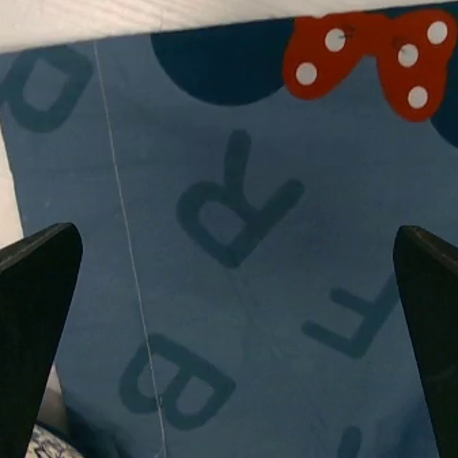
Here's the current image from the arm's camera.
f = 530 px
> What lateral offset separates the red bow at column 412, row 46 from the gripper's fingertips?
right by 0.074 meters
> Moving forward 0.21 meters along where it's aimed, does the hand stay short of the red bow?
no
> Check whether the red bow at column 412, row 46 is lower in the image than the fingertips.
no
